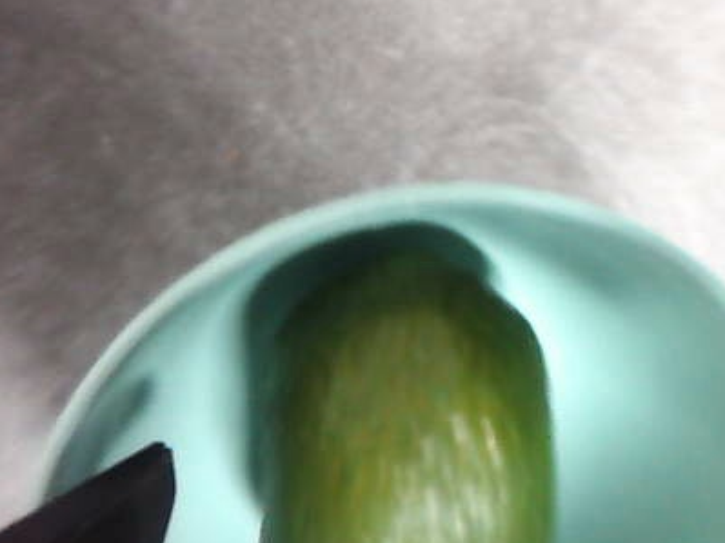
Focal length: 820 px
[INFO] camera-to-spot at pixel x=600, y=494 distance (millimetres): 166
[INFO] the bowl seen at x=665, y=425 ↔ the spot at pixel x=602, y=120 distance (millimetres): 64
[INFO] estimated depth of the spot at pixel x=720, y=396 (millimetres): 153
